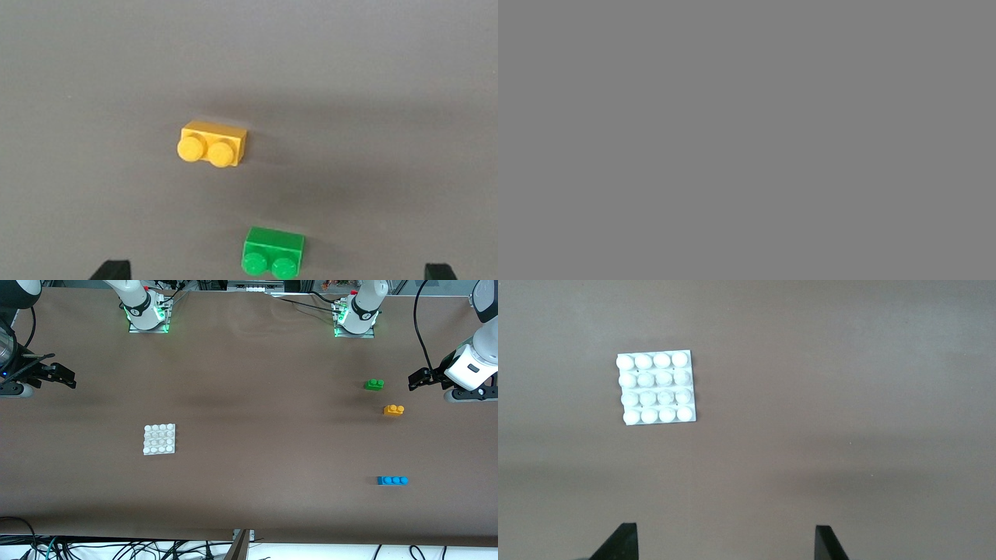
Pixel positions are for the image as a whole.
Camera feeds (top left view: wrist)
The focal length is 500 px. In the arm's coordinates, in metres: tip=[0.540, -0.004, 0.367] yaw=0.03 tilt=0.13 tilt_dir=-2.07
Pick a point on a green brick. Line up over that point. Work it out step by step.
Green brick: at (272, 253)
Going straight down, the gripper lands at: (324, 74)
Offset right in the picture ≈ -0.057 m
Offset up in the picture ≈ -0.184 m
Picture right, in the arm's axes = (cos(yaw), sin(yaw)) = (cos(0.03), sin(0.03)) = (1.000, 0.030)
Picture up, in the arm's axes = (-sin(yaw), cos(yaw)) = (-0.030, 1.000)
Move = offset right × picture right + offset up × picture up = -0.057 × (1.000, 0.030) + (-0.184) × (-0.030, 1.000) = (-0.051, -0.186) m
Goal = tip + move = (0.540, -0.004) + (-0.051, -0.186) = (0.489, -0.190) m
Distance to move = √((-0.051)² + (-0.186)²) = 0.193 m
Lined up before the move (within 0.02 m)? 0.193 ≥ 0.02, so no
